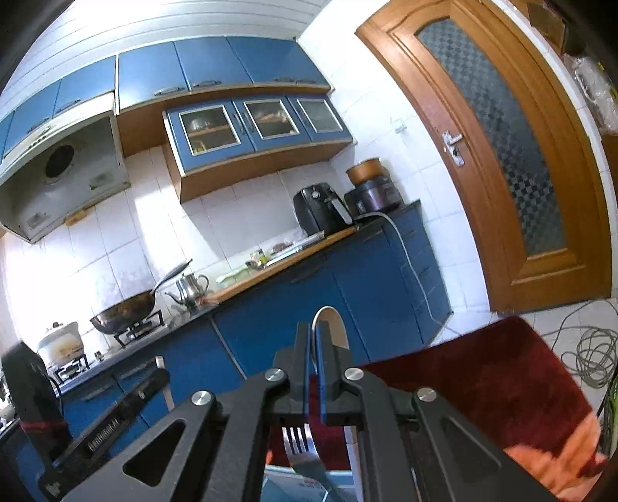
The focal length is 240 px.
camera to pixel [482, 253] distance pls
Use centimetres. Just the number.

100.2

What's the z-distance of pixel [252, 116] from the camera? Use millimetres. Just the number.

1022

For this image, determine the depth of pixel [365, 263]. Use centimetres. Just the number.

98.8

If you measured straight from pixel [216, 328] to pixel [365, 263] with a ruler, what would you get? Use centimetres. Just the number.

64.4

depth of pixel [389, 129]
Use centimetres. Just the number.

117.1

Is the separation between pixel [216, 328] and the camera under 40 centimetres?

no

